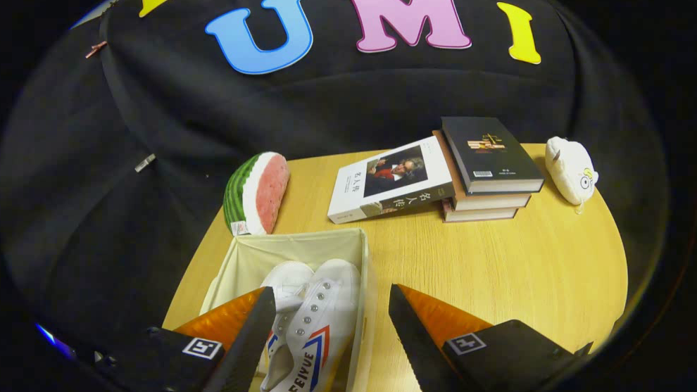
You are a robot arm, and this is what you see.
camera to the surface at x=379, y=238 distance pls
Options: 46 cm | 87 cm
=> 46 cm
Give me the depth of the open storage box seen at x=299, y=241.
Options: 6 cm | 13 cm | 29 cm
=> 29 cm
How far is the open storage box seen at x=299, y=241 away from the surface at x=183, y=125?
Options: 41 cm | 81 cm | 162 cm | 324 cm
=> 81 cm
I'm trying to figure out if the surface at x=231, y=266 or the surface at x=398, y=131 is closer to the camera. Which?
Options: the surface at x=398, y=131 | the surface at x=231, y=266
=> the surface at x=231, y=266
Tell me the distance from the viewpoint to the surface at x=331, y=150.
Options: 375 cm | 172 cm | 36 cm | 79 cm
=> 79 cm
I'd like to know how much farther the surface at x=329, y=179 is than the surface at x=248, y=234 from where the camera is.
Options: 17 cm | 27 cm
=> 17 cm
